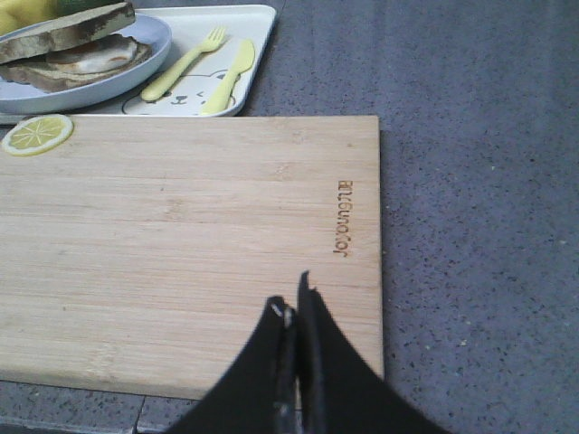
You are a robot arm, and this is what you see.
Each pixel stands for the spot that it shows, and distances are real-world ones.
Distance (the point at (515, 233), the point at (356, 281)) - 12 centimeters
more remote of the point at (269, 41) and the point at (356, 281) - The point at (269, 41)
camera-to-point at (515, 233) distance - 29 centimeters
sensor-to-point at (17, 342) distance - 25 centimeters
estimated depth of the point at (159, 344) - 24 centimeters
